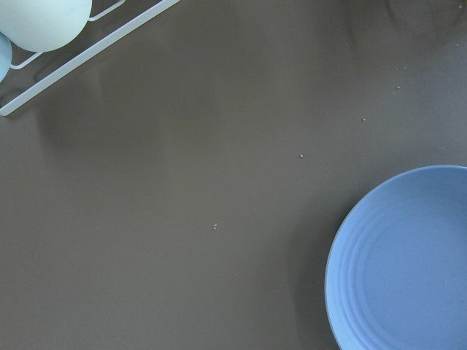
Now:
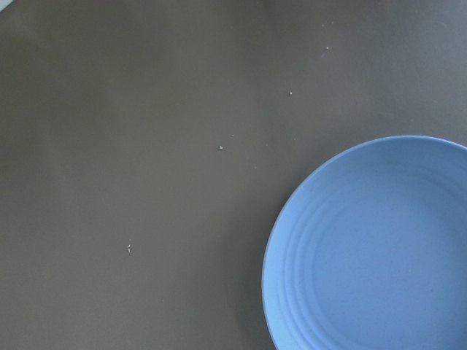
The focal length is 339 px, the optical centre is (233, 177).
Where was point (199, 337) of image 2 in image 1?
[261, 310]
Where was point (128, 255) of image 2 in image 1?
[213, 232]
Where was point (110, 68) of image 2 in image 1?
[221, 80]
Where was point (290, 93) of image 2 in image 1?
[364, 120]
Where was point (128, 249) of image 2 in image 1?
[214, 227]
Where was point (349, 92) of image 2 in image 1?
[412, 126]
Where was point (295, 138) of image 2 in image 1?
[362, 157]
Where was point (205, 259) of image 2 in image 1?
[275, 246]
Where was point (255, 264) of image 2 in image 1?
[315, 256]
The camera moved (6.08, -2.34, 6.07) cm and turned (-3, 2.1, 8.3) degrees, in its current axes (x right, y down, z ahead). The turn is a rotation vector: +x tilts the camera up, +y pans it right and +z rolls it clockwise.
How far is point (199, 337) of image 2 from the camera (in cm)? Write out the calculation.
Same point in image 1: (261, 310)
Lens distortion: small
Corrected for the turn = (261, 310) rotated by (3, -2.1, -8.3) degrees = (265, 285)
Parallax in x = 265 − 199 = 66 px
Pixels from centre = 265 − 233 = 32 px
Depth = (focal length × move right − pixels from centre × move ahead) ÷ parallax = (339 × 6.08 − 32 × 6.07) ÷ 66 = (2061.12 − 194.24) ÷ 66 = 1866.88 ÷ 66 = 28.3 cm
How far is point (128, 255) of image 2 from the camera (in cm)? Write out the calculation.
Same point in image 1: (213, 232)
Lens distortion: small
Corrected for the turn = (213, 232) rotated by (3, -2.1, -8.3) degrees = (208, 217)
Parallax in x = 208 − 128 = 80 px
Pixels from centre = 208 − 233 = -25 px
Depth = (focal length × move right − pixels from centre × move ahead) ÷ parallax = (339 × 6.08 − (-25) × 6.07) ÷ 80 = (2061.12 − (-151.75)) ÷ 80 = 2212.87 ÷ 80 = 27.7 cm
